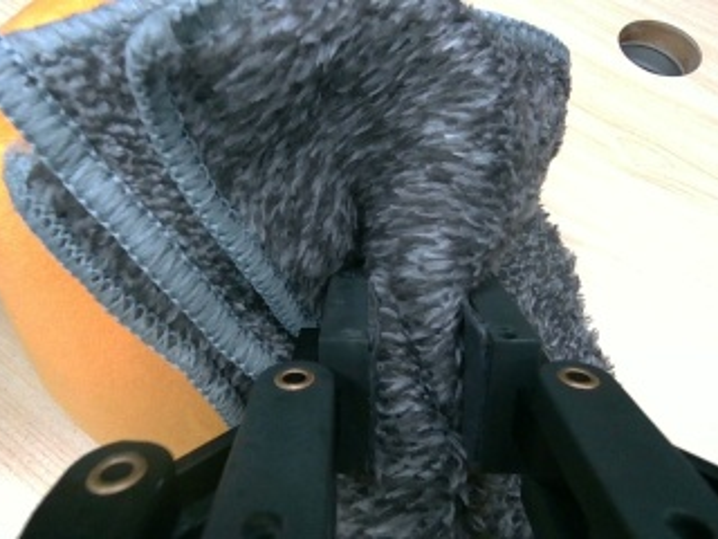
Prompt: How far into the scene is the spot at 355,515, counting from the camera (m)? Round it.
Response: 0.09

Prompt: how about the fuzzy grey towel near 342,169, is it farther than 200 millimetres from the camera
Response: no

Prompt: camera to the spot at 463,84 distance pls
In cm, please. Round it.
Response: 8

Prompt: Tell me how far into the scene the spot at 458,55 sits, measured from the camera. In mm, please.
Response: 84

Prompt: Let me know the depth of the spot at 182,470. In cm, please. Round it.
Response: 6

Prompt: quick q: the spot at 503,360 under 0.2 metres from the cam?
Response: yes

